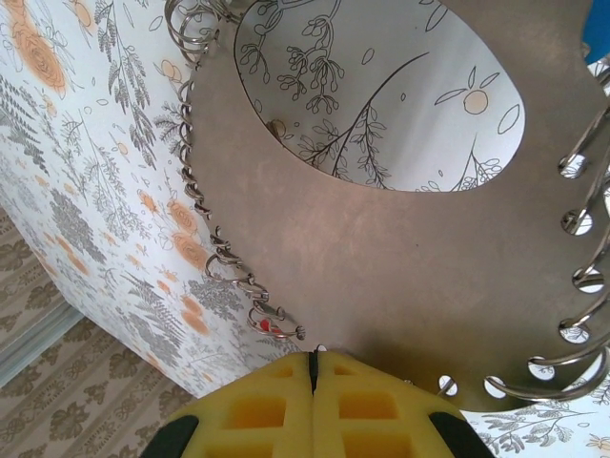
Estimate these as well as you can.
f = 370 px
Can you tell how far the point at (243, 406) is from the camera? 2.8 inches
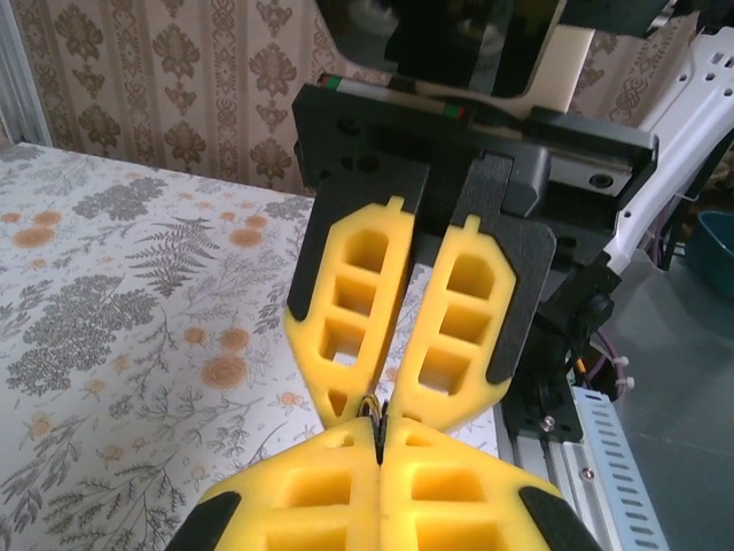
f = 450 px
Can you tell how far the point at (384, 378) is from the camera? 17.1 inches
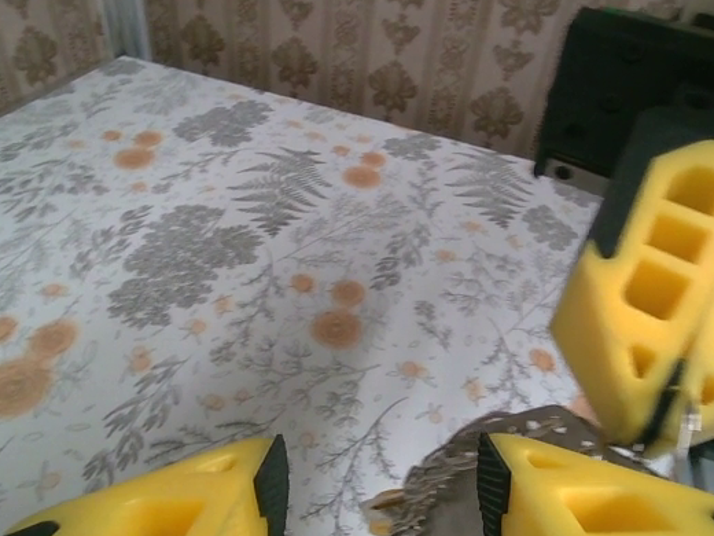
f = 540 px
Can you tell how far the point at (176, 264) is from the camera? 17.9 inches
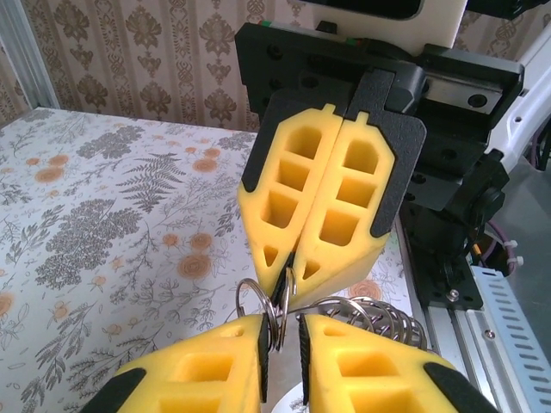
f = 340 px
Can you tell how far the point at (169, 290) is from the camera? 14.7 inches
